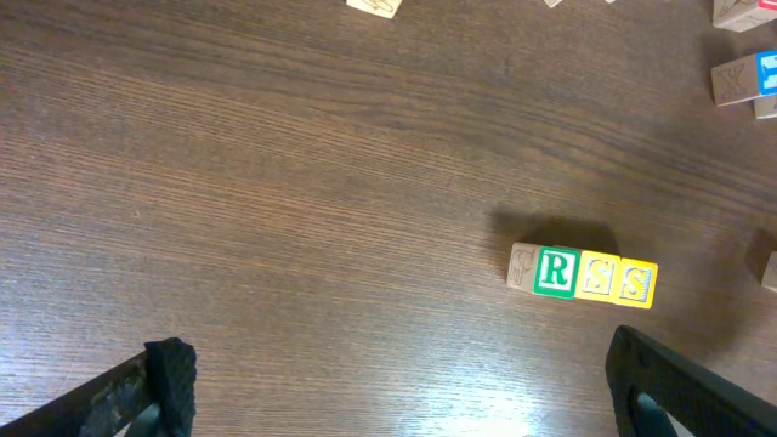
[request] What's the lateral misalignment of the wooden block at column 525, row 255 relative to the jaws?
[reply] 8.7cm to the right to line up with the wooden block at column 525, row 255.
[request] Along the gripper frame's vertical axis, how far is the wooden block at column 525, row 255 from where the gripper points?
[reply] The TCP, moving up or down in the tool frame to center on the wooden block at column 525, row 255, needs to go 5.9cm down.
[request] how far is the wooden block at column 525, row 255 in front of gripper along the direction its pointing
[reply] Approximately 14.5cm.
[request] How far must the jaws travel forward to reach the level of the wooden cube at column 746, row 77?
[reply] Approximately 23.0cm.
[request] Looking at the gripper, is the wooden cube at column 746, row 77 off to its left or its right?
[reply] Confirmed: right.
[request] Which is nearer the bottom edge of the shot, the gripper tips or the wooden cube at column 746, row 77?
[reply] The gripper tips are closer to the bottom edge than the wooden cube at column 746, row 77.
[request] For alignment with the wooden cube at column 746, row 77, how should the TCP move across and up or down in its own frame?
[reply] The sideways and vertical offset from the gripper's axis to the wooden cube at column 746, row 77 is 25.9cm to the right and 4.0cm up.
